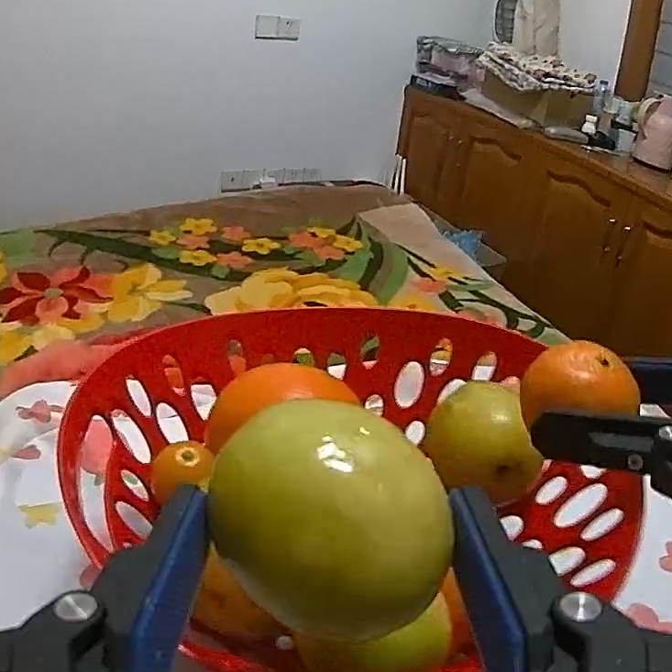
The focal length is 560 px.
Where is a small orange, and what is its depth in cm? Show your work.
Pixel: (262, 385)
Opposite edges: (208, 420), (331, 376)
Apparent size = sqrt((331 - 208)**2 + (420 - 376)**2) = 131 px
True size ~ 6.2 cm
Depth = focal length * true size / apparent size = 560 * 6.2 / 131 = 26.5 cm
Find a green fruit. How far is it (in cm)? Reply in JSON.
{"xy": [328, 513], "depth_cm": 9.9}
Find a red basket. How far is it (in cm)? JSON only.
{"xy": [400, 360], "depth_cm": 33.4}
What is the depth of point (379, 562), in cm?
9.7
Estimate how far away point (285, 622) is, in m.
0.106
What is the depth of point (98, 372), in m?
0.232
